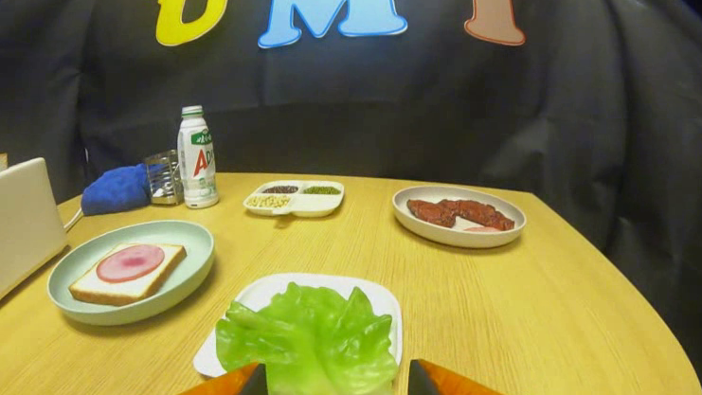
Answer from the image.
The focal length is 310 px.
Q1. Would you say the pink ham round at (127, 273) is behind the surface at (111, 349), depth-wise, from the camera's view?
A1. yep

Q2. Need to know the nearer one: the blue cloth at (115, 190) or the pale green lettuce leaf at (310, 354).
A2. Pretty sure it's the pale green lettuce leaf.

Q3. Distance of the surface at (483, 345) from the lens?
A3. That's 19.2 centimeters.

